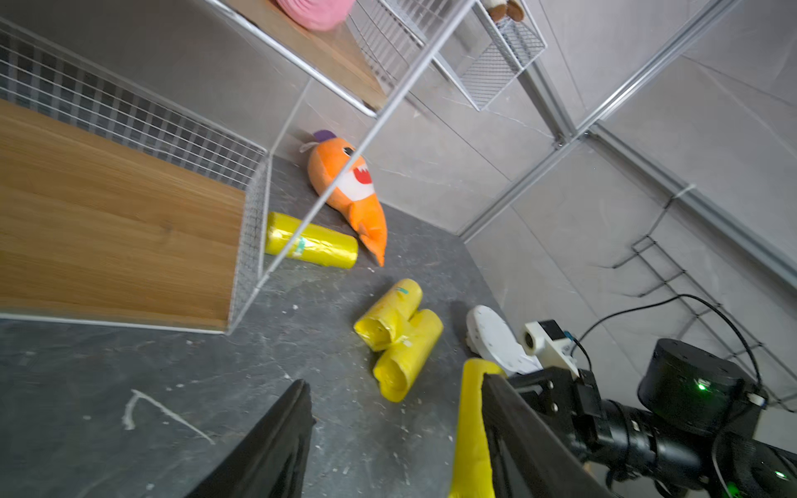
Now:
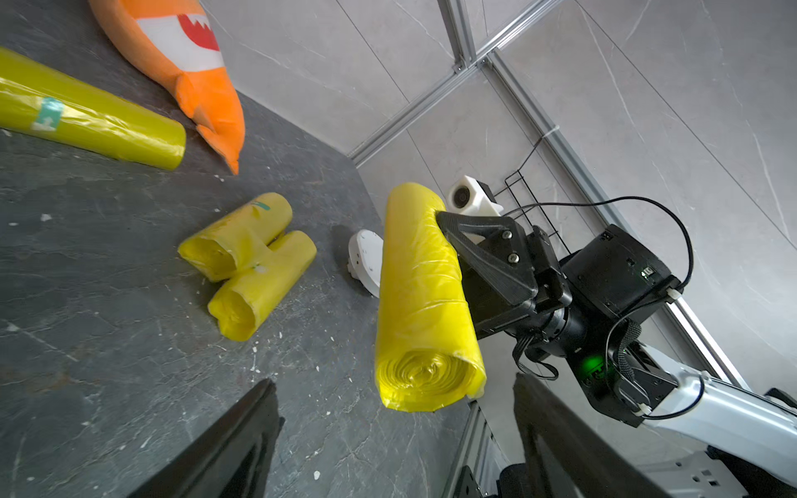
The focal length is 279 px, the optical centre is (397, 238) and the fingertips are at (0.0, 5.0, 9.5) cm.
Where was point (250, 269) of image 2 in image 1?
[400, 342]
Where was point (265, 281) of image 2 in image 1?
[411, 353]
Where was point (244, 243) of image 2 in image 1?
[396, 322]
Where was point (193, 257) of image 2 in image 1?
[362, 332]
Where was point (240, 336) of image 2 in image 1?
[394, 398]
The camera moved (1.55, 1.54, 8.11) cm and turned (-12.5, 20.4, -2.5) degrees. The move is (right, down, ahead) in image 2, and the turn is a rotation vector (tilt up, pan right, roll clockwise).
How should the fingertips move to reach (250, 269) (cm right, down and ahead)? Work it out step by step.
Same point in image 1: (400, 342)
Lens distortion: small
Without the rotation = (400, 342) rotated by (12.5, -20.4, 2.5) degrees = (296, 278)
Parallax in x = 296 - 250 = 46 px
Pixels from centre = 296 - 397 = -101 px
Depth = (focal length * move right - pixels from centre * move ahead) / parallax = (279 * 1.55 - (-101) * 8.11) / 46 = (432.45 - (-819.11)) / 46 = 1251.56 / 46 = 27.2 cm
Right of the camera: about -14.4 cm
Down from the camera: about 2.8 cm
Offset = (right, down, depth) - fingertips = (-14.4, 2.8, 27.2) - (0.0, 5.0, 9.5) = (-14.4, -2.2, 17.7) cm
Between the fingers? no
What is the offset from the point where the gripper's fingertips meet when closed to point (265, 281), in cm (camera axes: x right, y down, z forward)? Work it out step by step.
Same point in image 1: (411, 353)
Lens distortion: small
Without the rotation = (411, 353) rotated by (12.5, -20.4, 2.5) degrees = (307, 288)
Parallax in x = 307 - 265 = 42 px
Pixels from centre = 307 - 397 = -90 px
Depth = (focal length * move right - pixels from centre * move ahead) / parallax = (279 * 1.55 - (-90) * 8.11) / 42 = (432.45 - (-729.9)) / 42 = 1162.35 / 42 = 27.7 cm
Right of the camera: about -13.1 cm
Down from the camera: about 4.0 cm
Offset = (right, down, depth) - fingertips = (-13.1, 4.0, 27.7) - (0.0, 5.0, 9.5) = (-13.1, -1.0, 18.2) cm
Between the fingers? no
